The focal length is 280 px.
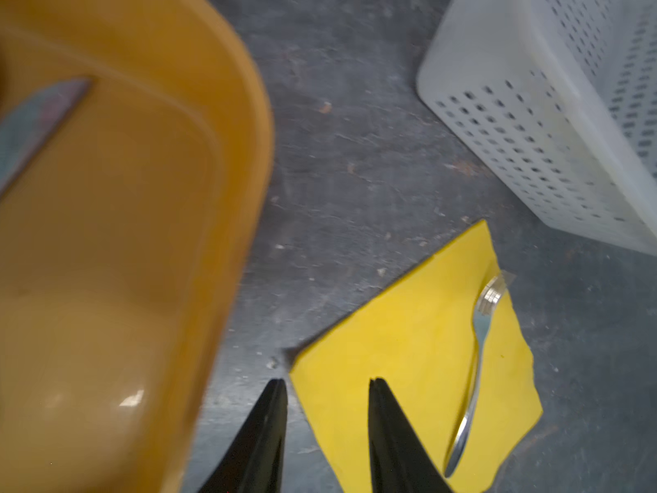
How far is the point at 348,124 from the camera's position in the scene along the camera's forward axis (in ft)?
0.61

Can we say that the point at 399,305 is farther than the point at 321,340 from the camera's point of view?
Yes

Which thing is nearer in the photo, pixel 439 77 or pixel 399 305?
pixel 439 77

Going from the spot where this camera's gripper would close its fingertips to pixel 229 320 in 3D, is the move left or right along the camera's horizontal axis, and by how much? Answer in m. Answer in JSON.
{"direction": "left", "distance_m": 0.056}

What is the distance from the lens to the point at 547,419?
288 millimetres

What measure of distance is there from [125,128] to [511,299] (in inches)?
12.46

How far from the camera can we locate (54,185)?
12.6cm

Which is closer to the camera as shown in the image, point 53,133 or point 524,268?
point 53,133

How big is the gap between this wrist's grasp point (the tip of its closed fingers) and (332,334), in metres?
0.09

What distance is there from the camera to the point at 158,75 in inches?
5.22

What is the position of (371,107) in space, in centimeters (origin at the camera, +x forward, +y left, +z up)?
(19.2, -3.0, 9.1)

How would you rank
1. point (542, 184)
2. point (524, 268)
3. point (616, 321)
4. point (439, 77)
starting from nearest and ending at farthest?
point (439, 77) → point (542, 184) → point (524, 268) → point (616, 321)

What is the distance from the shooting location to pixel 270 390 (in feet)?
0.28

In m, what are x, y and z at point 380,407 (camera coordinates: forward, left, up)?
(0.080, -0.015, -0.043)

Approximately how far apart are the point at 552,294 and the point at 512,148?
0.18 meters

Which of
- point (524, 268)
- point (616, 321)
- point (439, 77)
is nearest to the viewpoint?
point (439, 77)

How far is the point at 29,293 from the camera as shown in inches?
4.94

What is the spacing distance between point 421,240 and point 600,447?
351 millimetres

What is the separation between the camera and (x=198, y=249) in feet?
0.49

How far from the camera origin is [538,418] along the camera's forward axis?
280mm

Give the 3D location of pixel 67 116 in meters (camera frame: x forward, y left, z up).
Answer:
(0.126, 0.123, 0.057)

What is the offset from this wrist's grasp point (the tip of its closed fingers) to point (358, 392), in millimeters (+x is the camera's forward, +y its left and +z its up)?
(101, -23, -48)

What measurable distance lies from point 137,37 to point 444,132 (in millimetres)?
204

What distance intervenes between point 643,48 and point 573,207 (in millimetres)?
221

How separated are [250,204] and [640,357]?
0.53 meters

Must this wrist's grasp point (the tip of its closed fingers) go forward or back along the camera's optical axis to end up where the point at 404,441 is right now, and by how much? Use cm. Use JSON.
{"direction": "back", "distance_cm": 2.7}

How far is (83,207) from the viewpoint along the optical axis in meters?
0.13
